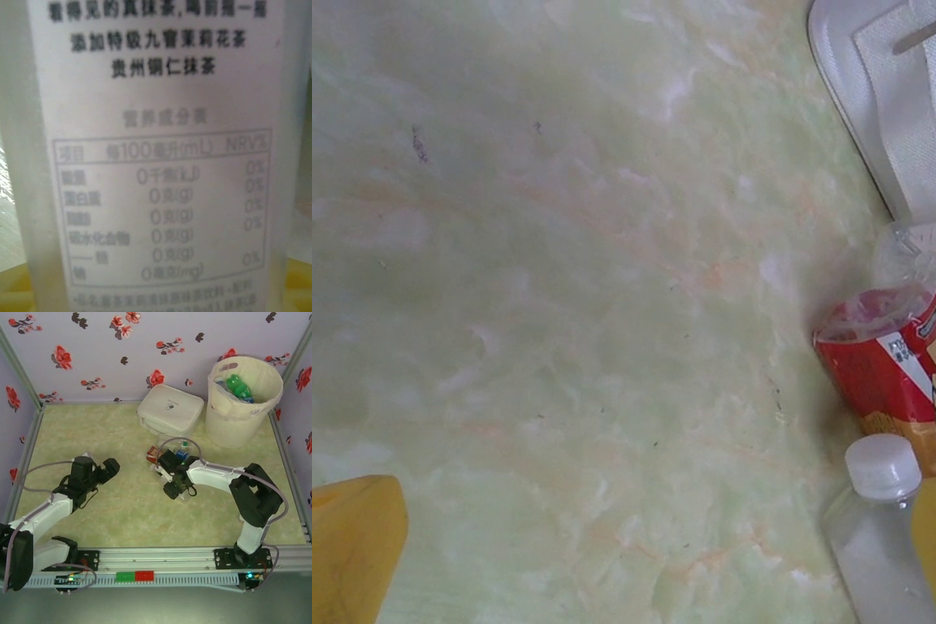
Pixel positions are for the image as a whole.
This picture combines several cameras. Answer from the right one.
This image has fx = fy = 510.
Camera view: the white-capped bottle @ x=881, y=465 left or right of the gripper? Right.
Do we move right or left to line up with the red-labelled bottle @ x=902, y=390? Right.
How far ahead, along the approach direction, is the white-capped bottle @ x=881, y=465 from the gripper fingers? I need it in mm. ~93 millimeters.
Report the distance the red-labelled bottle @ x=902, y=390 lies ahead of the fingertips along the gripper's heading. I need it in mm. ~126 millimeters.
